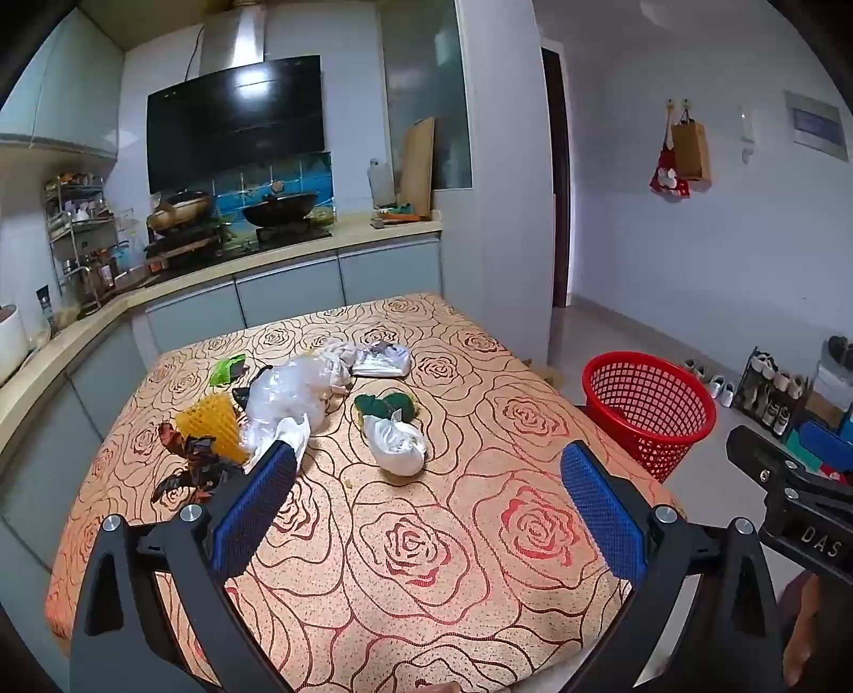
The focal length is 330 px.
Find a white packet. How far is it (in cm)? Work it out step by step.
Pixel: (381, 360)
Edge pixels: (357, 359), (412, 359)
Size in pixels = 412 - 357 = 55 px
Actual size ~ 7.4 cm
Depth = focal length * actual size / size in pixels = 330 * 7.4 / 55 = 44.4 cm
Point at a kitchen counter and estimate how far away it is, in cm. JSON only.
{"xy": [240, 267], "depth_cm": 92.1}
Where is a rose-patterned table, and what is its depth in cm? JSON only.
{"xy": [427, 560], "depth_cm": 20.6}
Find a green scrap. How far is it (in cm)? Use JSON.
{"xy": [227, 369], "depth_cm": 43.8}
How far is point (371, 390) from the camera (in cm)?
40.8
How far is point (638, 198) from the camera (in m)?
1.568
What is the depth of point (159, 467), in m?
0.280
